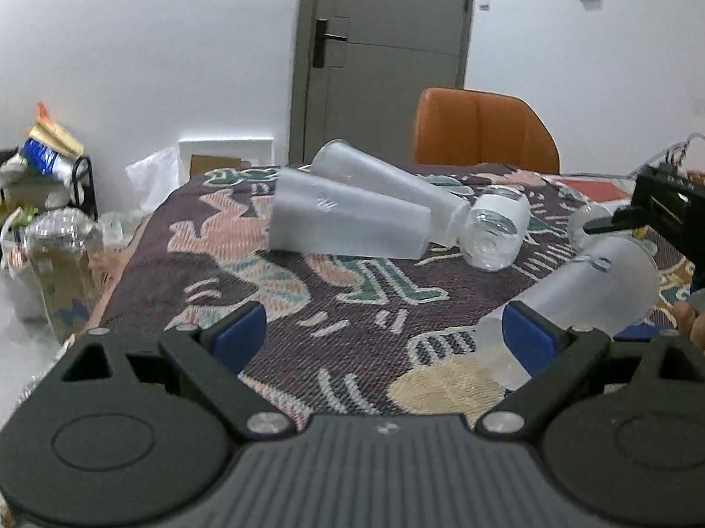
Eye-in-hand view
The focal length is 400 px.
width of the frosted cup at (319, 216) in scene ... 6 centimeters
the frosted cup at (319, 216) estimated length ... 14 centimeters
